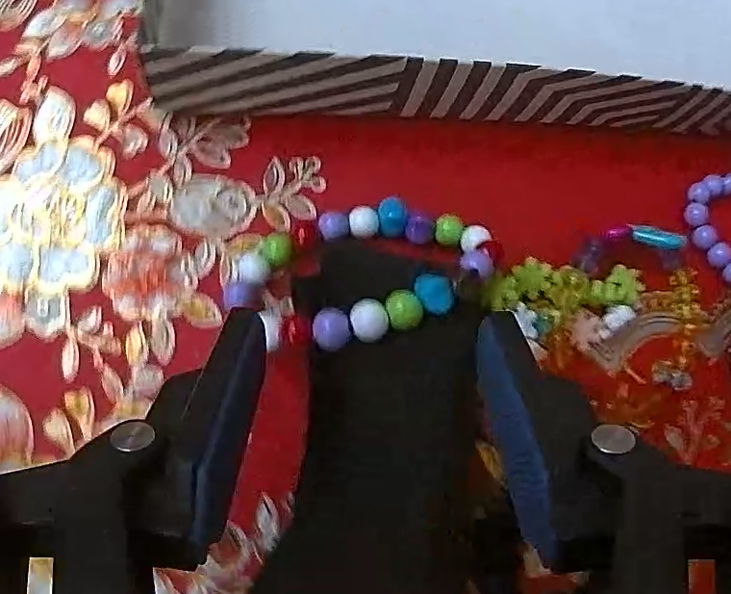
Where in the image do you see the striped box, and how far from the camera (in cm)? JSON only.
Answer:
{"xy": [472, 96], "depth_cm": 17.6}

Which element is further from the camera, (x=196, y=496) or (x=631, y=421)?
(x=631, y=421)

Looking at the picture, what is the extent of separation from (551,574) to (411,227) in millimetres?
120

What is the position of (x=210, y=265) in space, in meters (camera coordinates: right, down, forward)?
(-0.047, -0.009, 0.175)

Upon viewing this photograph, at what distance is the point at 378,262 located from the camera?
0.16m

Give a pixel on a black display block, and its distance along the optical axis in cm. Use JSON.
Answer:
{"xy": [376, 444], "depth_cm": 14.4}

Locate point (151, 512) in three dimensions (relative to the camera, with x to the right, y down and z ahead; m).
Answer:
(-0.029, 0.031, 0.075)

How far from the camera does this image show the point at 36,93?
6.98 inches

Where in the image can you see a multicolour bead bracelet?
(376, 317)

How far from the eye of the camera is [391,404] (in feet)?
0.48

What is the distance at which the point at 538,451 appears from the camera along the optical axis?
0.276ft

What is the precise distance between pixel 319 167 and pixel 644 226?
0.12 meters

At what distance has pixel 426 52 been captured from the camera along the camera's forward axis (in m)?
0.20

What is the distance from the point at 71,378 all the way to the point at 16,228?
0.05 m

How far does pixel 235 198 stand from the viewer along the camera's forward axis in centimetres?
18.0

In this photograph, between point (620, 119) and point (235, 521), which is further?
point (620, 119)

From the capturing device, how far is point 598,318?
0.18 m

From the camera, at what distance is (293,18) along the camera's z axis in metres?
0.20

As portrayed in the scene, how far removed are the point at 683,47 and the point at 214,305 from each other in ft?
0.73

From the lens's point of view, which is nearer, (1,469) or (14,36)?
(1,469)
